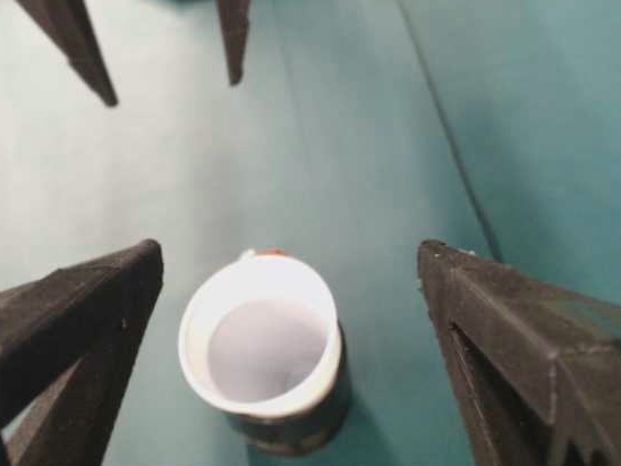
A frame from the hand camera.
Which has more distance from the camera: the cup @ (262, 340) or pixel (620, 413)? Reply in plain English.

the cup @ (262, 340)

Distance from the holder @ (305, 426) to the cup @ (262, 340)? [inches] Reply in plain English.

Approximately 2.2 in.

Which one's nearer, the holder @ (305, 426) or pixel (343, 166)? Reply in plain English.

Pretty sure it's the holder @ (305, 426).

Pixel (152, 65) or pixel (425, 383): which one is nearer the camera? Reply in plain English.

Pixel (425, 383) is nearer the lens.

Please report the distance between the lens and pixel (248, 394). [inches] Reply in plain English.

About 14.6 in from the camera.

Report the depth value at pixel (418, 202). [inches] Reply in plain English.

It's roughly 18.5 in from the lens.

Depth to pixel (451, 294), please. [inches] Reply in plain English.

About 4.1 in.

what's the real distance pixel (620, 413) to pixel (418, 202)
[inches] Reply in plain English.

About 16.3 in apart.

